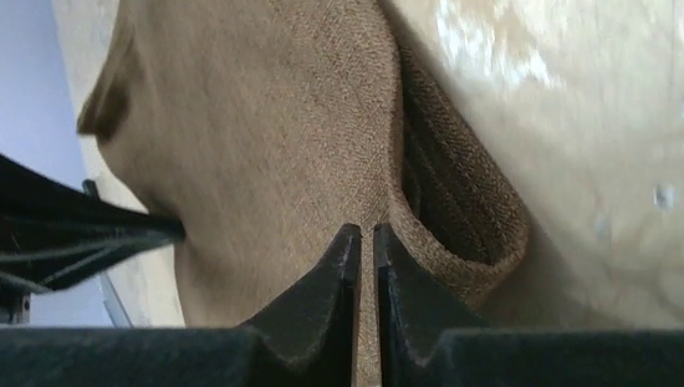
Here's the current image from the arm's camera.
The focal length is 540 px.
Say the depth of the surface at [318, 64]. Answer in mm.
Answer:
159
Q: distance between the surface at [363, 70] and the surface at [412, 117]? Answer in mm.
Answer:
20
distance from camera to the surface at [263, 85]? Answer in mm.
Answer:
193
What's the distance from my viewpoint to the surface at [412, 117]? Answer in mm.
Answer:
130
